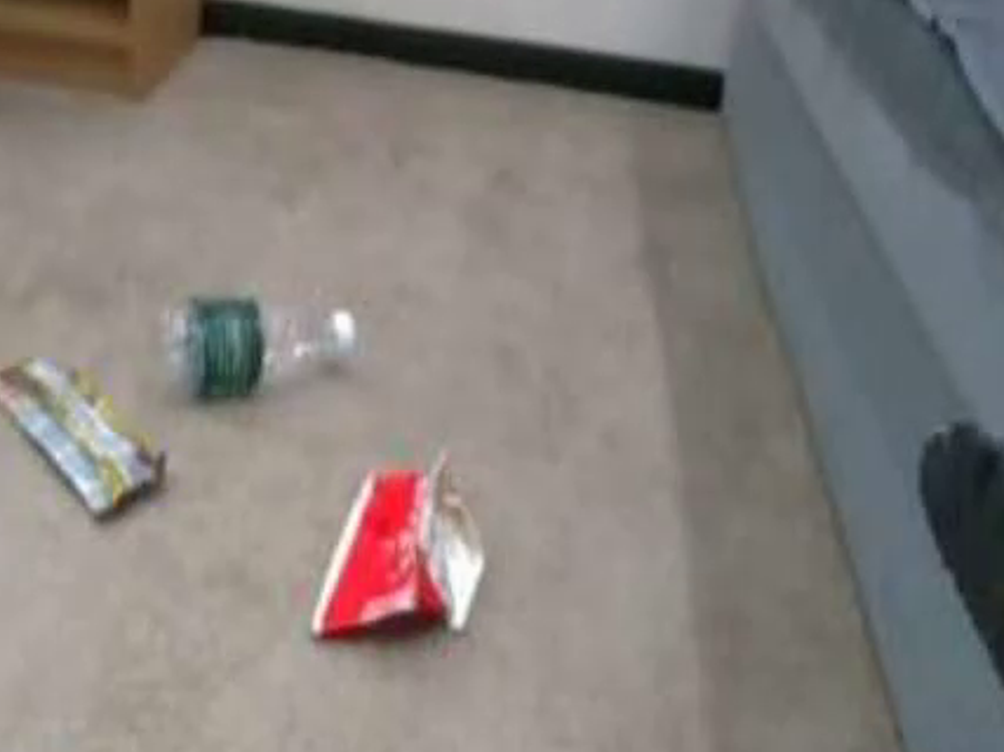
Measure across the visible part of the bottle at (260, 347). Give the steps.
Real span ≈ 17.0 cm
Edges: (168, 347), (356, 347)
Span in the image = 356 − 168 = 188 px
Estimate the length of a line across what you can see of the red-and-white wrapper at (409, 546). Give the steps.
Real span ≈ 10.4 cm
Edges: (336, 549), (479, 544)
Span in the image = √((479 − 336)² + (549 − 544)²) = 143 px
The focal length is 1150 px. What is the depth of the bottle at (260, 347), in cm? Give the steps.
Depth = focal length × real span / span in the image = 1150 × 17.0 / 188 = 104.0 cm
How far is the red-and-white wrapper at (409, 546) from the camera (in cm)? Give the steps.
Depth = focal length × real span / span in the image = 1150 × 10.4 / 143 = 83.6 cm
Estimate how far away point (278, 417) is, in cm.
96.2
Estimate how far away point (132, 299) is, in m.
1.11
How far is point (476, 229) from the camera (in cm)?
131.2
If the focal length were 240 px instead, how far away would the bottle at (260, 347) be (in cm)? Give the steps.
Depth = focal length × real span / span in the image = 240 × 17.0 / 188 = 21.7 cm
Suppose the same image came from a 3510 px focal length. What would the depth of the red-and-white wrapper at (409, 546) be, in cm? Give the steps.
Depth = focal length × real span / span in the image = 3510 × 10.4 / 143 = 255.3 cm
